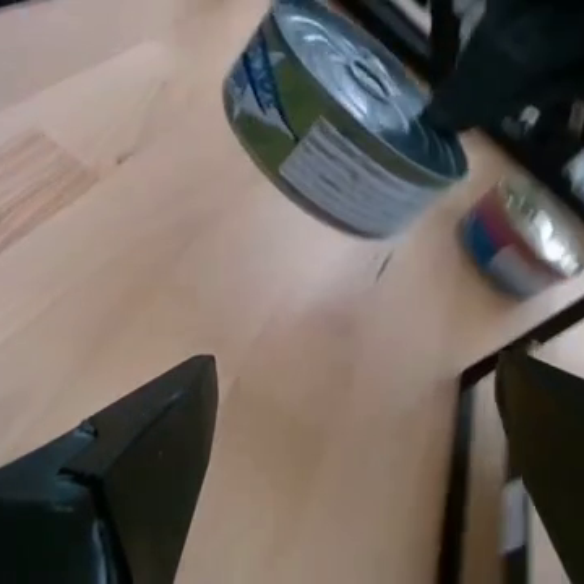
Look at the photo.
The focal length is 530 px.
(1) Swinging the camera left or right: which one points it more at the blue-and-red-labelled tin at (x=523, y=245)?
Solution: right
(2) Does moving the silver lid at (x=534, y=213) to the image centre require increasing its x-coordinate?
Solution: no
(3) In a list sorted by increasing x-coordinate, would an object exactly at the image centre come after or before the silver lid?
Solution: before
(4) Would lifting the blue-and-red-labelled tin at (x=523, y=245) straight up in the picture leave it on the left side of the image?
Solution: no
